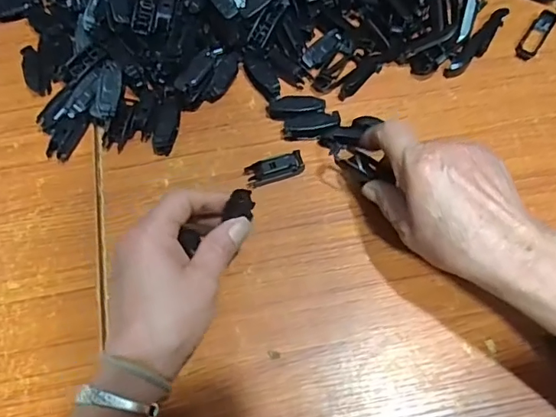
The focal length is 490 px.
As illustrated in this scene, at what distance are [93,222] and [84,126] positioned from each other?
8.9 cm

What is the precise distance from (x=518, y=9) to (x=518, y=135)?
0.143m

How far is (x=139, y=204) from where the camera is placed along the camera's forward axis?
40.8cm

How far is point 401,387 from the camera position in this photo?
35.1cm

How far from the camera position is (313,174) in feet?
1.373

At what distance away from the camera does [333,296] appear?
14.83 inches

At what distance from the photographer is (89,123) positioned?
0.437m

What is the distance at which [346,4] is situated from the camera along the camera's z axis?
475mm

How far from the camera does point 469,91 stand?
17.68 inches

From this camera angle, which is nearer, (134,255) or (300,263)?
(134,255)

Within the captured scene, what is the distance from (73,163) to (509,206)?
341 mm

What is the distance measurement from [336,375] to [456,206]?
0.148 metres

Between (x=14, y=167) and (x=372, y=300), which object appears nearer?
(x=372, y=300)

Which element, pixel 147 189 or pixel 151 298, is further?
pixel 147 189

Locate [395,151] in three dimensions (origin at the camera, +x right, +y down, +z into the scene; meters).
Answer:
(0.078, -0.038, 0.329)

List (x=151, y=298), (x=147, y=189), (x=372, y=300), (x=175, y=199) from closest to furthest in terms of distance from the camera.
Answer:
(x=151, y=298) → (x=175, y=199) → (x=372, y=300) → (x=147, y=189)

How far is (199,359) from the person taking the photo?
36.0cm

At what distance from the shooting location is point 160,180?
0.417m

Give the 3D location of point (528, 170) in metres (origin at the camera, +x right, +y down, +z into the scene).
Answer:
(0.210, -0.032, 0.417)

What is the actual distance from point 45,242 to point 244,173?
171mm

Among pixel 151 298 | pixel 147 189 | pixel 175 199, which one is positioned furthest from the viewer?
pixel 147 189

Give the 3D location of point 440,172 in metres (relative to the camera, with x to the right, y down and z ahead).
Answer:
(0.100, -0.022, 0.306)

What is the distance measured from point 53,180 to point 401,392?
325 millimetres
